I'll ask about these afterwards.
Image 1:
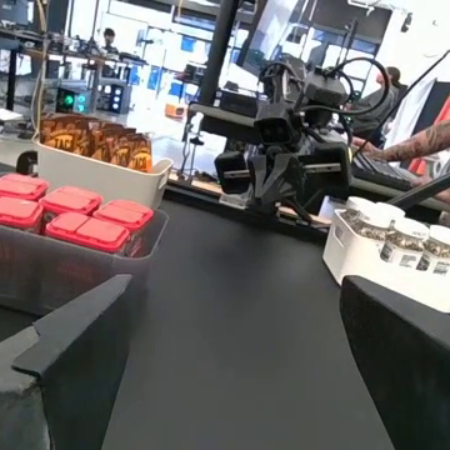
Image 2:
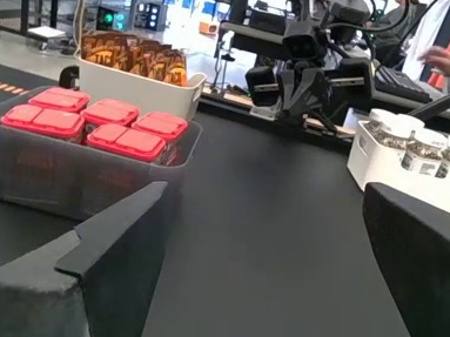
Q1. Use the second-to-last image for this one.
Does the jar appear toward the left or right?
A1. right

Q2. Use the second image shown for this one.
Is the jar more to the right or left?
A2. right

